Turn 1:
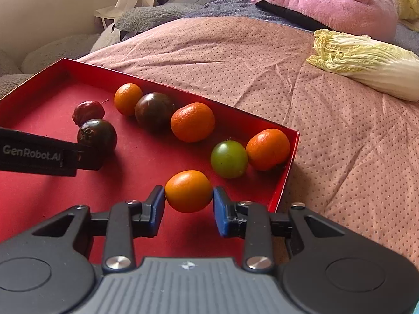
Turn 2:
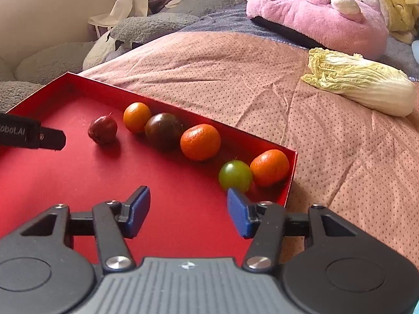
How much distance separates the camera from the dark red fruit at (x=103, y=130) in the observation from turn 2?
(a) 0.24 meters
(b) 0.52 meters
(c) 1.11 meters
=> (a)
